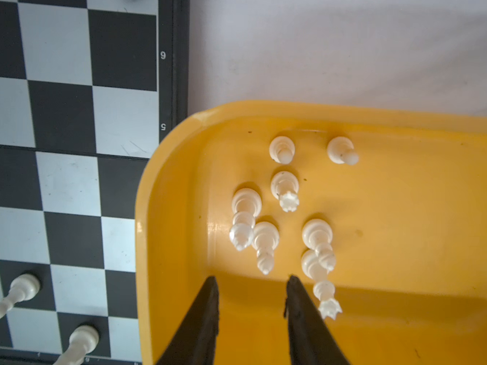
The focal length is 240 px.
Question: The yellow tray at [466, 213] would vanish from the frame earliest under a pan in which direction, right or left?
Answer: Left

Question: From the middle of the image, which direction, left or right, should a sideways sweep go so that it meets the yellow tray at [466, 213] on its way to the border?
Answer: Right

